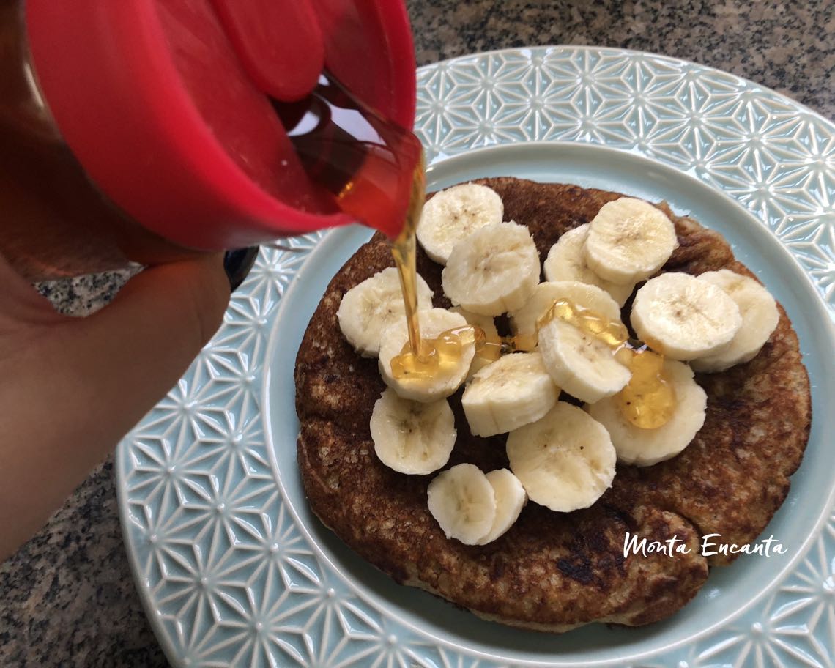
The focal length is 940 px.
Input: Less than 190 mm from the camera: is that where the pancake is? (yes/no)
Output: No.
Input: Find which of the spot at [102, 502] and the spot at [671, 103] lies farther from the camera.
Output: The spot at [671, 103].
Input: For this image, determine the depth of the banana slice at [663, 434]. Roughly is fine.
Output: 289 mm.
Input: The spot at [112, 105] is less than 300 mm from camera, true? (yes/no)
Output: Yes.
Input: Need depth of the spot at [751, 563] from the camera. Roughly is fine.
Output: 291 mm.
Input: The pancake at [541, 537] and the banana slice at [663, 434]: distance? Roughly is fine.
Output: 49 mm.
Input: From the spot at [751, 563], how far is the spot at [112, 105]? Roughly is fine.
Output: 229 mm.
